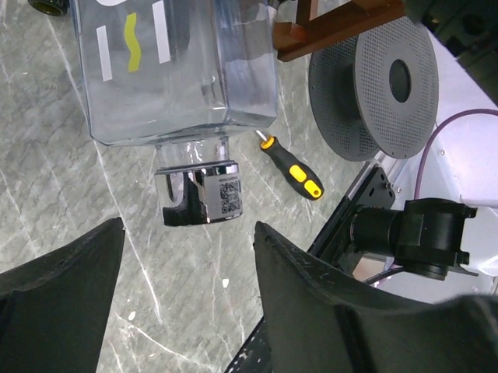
(1) Would the bottle located at (x=179, y=69) need a longer hook than the grey perforated disc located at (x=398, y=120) to pull it in to the camera?
Solution: no
(2) If the grey perforated disc drifted to the right in the image and the bottle located at (x=179, y=69) didn't move, would the two get closer horizontally?
Solution: no
(3) Which side of the gripper, right or left, faces toward the grey perforated disc in the camera image?
Solution: right
(4) If the grey perforated disc and the bottle located at (x=179, y=69) swapped places, would the grey perforated disc look bigger to the camera afterward?
Solution: yes
